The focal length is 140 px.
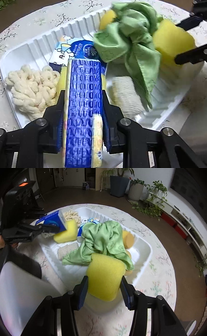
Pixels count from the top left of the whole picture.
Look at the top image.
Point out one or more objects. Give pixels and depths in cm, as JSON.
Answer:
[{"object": "crumpled green cloth", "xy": [131, 31], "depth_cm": 15.3}, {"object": "white ribbed tray", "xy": [59, 31], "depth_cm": 20.0}, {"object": "blue tissue pack", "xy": [82, 109], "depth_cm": 9.0}, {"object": "yellow sponge", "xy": [173, 43], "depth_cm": 18.1}, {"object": "cream knit roll", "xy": [126, 95], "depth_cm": 16.3}]

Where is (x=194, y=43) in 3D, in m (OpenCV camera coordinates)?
(0.142, -0.053, 0.180)

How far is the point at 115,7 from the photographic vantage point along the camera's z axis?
168 mm

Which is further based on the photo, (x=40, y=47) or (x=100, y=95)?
(x=40, y=47)

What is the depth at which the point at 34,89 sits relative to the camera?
0.452 ft

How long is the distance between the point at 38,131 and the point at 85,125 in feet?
0.095

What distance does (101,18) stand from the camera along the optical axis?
0.723ft

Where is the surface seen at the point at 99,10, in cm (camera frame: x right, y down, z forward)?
(-0.4, -12.7, 22.7)

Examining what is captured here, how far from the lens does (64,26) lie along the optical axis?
0.202 m

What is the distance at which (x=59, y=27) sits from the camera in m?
0.198

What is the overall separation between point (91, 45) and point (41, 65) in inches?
3.17

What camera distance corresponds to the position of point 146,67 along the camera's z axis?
0.546 feet

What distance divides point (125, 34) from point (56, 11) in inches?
7.41

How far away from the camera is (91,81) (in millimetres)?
100

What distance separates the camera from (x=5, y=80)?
0.139 metres

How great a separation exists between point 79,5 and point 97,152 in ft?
0.971

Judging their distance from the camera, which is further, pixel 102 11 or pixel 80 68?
pixel 102 11

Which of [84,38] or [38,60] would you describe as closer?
[38,60]
